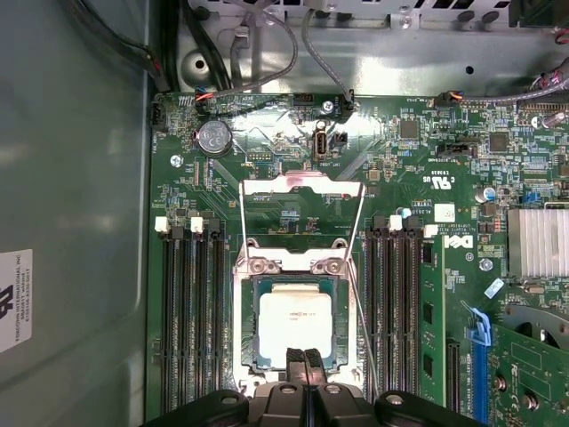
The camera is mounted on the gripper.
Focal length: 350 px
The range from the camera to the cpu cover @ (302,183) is one hundred sixty-seven millimetres.
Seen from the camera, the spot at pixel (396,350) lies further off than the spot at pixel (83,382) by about sixty-four millimetres.
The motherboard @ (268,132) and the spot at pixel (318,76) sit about fifty-seven millimetres from each other.
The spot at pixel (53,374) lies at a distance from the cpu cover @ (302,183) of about one hundred twenty-seven millimetres.
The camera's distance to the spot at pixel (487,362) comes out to two hundred seven millimetres.
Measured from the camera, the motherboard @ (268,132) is two hundred twenty-two millimetres away.
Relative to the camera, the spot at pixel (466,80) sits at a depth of two hundred forty millimetres.
